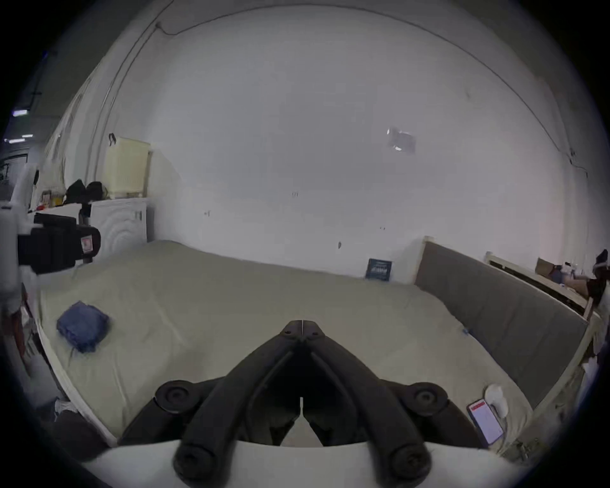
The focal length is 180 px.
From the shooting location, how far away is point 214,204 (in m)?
1.180

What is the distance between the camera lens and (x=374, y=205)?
1.102 meters

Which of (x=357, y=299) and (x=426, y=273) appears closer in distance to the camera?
(x=357, y=299)

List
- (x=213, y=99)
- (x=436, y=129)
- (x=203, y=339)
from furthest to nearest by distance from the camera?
(x=213, y=99), (x=436, y=129), (x=203, y=339)

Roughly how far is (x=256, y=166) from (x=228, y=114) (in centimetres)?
51.3

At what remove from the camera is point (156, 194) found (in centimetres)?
120.4

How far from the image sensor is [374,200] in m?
1.097

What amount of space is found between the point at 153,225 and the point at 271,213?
116.1cm

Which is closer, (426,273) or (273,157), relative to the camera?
(426,273)

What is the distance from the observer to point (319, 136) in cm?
104.0

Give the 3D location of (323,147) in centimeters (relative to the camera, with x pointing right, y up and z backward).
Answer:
(12.2, 62.2, -105.4)

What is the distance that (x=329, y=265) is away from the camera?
47.12 inches

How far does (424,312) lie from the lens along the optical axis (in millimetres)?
674

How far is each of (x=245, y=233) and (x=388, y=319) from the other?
100.4 centimetres

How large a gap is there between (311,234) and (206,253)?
0.739 meters

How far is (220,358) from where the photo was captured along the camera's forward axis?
1.216ft

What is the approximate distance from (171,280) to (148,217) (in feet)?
3.594

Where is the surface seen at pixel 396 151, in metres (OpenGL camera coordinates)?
(0.612, 0.626, -1.013)

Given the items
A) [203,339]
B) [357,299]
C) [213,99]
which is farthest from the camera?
[213,99]

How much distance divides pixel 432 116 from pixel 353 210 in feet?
3.326

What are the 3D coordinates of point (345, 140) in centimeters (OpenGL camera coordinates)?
(26.1, 67.2, -103.3)

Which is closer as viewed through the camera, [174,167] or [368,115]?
[368,115]

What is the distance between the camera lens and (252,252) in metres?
1.219
